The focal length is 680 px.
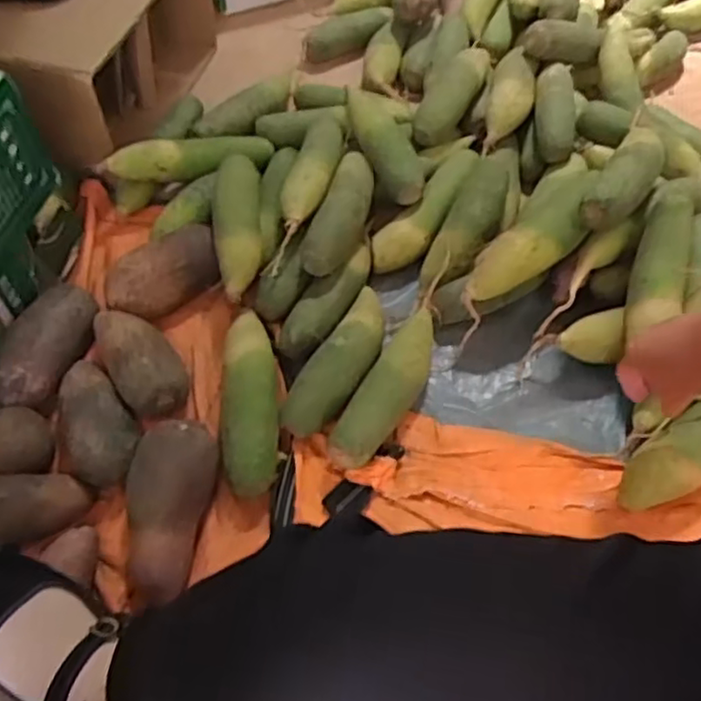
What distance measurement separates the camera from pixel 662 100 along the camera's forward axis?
1094 mm

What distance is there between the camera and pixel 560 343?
742 millimetres

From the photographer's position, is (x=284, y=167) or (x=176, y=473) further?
(x=284, y=167)

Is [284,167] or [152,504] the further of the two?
[284,167]

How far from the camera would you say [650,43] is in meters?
1.064

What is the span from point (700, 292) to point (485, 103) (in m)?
0.394

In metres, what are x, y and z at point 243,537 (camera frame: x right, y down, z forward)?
(-0.104, 0.183, 0.661)

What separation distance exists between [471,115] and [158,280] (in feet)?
1.647

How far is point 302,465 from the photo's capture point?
27.37 inches

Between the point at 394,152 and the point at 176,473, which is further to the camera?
the point at 394,152

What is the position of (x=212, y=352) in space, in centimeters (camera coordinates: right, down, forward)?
(-15.8, 0.2, 77.6)

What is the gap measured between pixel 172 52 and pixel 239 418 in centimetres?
88.3

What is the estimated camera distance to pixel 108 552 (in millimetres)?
645

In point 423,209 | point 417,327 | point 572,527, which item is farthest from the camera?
point 423,209

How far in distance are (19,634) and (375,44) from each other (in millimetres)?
952

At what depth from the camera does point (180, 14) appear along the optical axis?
116.3 cm

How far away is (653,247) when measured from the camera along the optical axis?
2.357 feet

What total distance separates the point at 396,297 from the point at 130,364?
1.083 ft

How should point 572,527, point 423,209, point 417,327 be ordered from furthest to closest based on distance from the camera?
point 423,209 → point 417,327 → point 572,527

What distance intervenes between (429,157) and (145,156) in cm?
37.2

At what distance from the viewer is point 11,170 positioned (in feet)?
2.127

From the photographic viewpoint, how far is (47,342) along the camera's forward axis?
724mm

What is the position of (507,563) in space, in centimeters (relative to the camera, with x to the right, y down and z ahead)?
(5.8, 7.8, 24.9)
